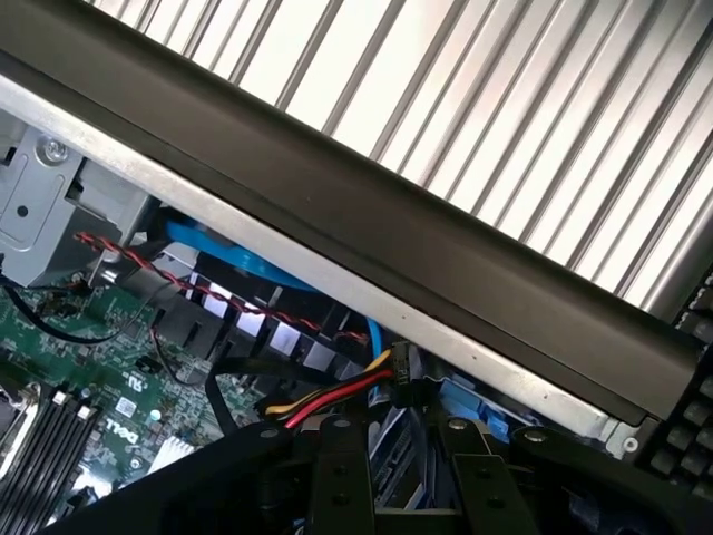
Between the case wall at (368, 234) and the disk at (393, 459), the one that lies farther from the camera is the disk.
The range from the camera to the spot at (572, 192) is 315mm.
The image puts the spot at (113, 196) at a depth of 228mm.
